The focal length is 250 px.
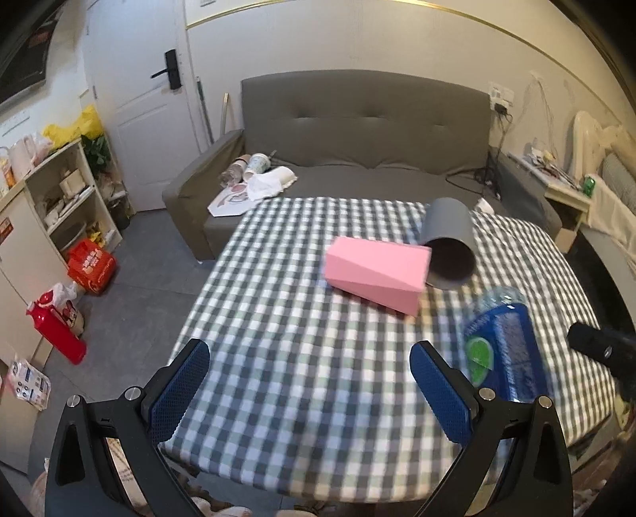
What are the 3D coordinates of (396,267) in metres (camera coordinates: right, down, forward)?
(0.074, -0.005, 0.197)

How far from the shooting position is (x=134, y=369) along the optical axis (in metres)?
0.689

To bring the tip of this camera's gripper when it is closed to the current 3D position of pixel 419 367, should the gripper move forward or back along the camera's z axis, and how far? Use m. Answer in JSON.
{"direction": "back", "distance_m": 0.036}

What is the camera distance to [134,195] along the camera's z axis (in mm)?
1444

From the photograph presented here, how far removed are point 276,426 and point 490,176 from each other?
47.90 inches

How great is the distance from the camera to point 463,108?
0.726 m

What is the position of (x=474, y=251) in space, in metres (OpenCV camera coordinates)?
(0.159, -0.020, 0.197)

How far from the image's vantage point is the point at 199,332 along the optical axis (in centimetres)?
22.4

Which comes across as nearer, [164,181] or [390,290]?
[390,290]

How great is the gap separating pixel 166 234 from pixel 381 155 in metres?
1.234

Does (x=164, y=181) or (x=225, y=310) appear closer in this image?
(x=225, y=310)

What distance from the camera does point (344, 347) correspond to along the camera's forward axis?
207 millimetres

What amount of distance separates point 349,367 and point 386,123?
1.009m

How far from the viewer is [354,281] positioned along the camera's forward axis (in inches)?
8.58

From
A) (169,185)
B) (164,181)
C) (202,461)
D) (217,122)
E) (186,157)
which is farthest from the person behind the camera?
(164,181)

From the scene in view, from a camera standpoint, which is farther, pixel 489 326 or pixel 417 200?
pixel 417 200

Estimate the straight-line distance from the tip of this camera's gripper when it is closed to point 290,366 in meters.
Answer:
0.081

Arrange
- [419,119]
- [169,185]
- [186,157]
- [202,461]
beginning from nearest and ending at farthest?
[202,461] → [169,185] → [419,119] → [186,157]

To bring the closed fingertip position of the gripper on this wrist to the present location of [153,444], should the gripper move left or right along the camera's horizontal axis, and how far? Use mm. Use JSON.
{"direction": "left", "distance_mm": 41}

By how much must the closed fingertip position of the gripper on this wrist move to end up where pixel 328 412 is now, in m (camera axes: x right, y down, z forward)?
(0.016, 0.073, 0.036)

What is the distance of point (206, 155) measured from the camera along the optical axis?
83.3 cm

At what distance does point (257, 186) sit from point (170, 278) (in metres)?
0.593

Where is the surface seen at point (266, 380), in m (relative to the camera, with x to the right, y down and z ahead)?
(-0.036, 0.090, 0.189)

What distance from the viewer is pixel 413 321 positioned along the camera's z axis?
0.717 feet

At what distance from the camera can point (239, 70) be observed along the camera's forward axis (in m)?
0.840

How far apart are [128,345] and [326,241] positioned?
0.935 m

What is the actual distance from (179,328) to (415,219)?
2.830 ft
